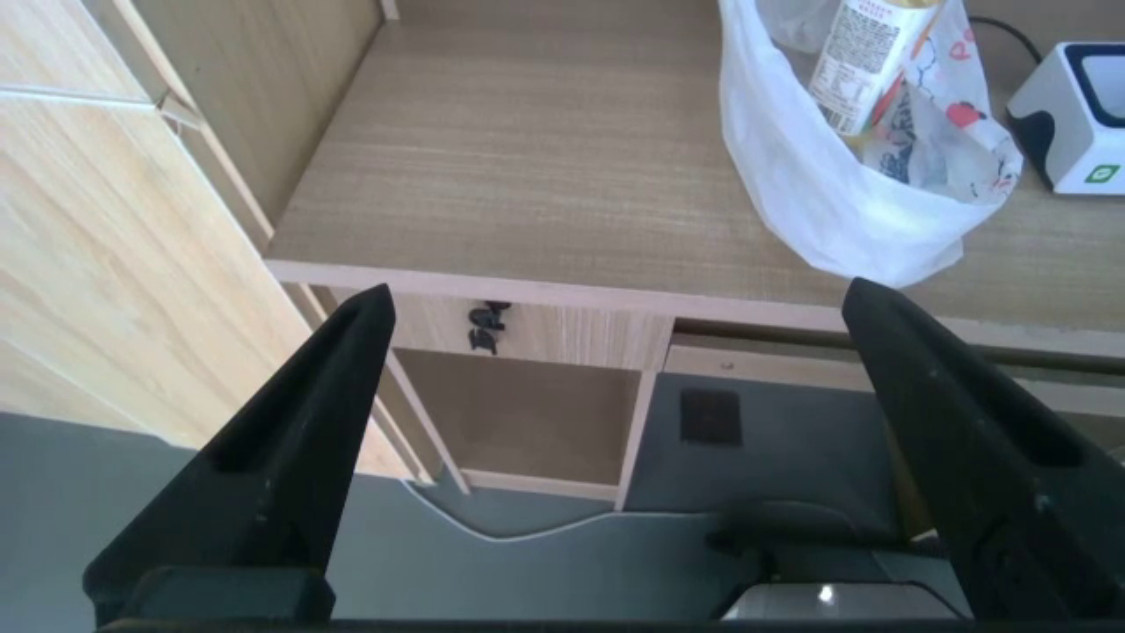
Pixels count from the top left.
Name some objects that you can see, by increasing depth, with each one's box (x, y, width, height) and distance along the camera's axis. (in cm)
bottle with label: [809, 0, 135, 144], 44.7 cm
white electronic device: [1007, 42, 118, 153], 45.1 cm
white plastic bag: [721, 0, 302, 287], 46.0 cm

